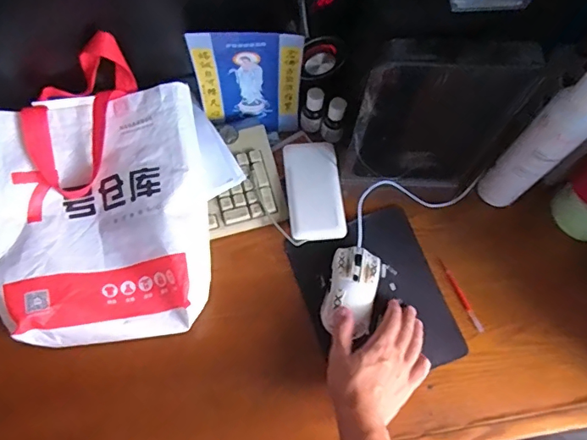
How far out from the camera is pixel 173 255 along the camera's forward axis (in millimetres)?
559

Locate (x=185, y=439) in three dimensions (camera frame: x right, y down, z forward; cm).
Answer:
(-13.0, 26.5, 56.4)

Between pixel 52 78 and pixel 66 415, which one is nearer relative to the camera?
pixel 66 415

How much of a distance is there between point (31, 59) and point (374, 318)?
616 mm

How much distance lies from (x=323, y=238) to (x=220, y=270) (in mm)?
148

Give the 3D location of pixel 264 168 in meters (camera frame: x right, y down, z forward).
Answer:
(-0.042, -0.073, 0.674)

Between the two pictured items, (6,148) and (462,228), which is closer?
(6,148)

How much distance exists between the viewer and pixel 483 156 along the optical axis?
0.661 m

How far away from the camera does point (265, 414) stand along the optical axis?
57.5cm

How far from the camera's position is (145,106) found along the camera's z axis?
60.2 cm

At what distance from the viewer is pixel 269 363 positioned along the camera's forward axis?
60.4cm

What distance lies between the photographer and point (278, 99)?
686mm

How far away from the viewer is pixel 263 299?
64.1cm

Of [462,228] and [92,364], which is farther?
[462,228]

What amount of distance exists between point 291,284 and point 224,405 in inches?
6.94

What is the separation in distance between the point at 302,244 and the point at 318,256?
0.093 ft

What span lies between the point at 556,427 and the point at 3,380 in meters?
0.697

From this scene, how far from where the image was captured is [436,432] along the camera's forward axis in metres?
0.585

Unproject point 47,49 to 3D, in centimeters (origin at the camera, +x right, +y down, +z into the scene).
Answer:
(-35.9, -24.9, 66.8)

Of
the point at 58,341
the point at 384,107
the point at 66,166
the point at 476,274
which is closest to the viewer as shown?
the point at 58,341

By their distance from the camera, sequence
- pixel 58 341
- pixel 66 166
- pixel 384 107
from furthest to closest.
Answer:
pixel 384 107, pixel 66 166, pixel 58 341

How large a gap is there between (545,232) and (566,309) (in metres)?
0.109

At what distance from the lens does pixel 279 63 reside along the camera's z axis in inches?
23.91
